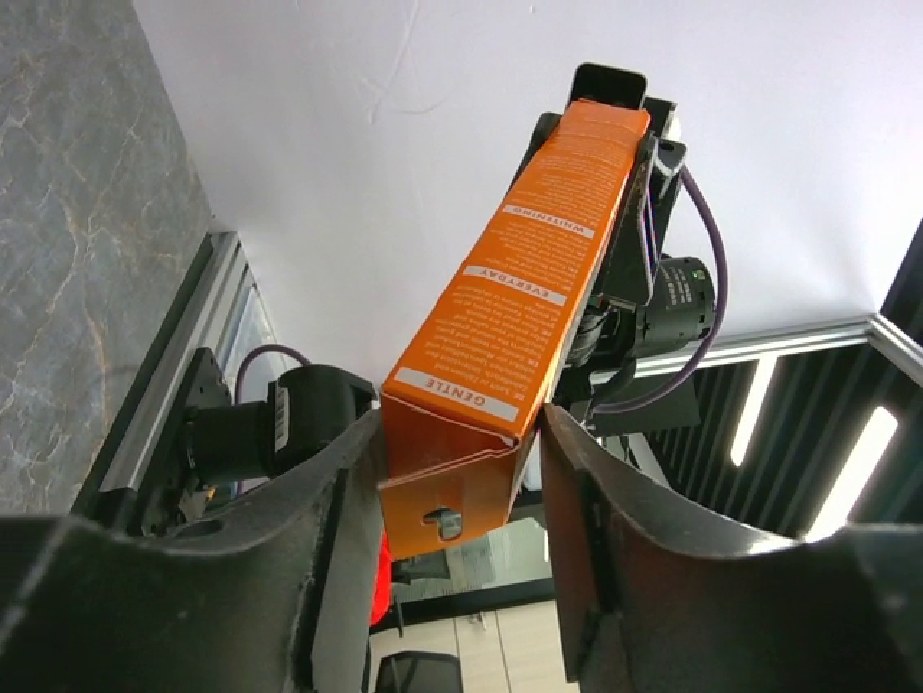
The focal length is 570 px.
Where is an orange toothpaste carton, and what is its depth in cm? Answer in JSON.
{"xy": [466, 390], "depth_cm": 12.0}
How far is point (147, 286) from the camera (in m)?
0.439
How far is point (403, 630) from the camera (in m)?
3.935
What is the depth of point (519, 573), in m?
4.290
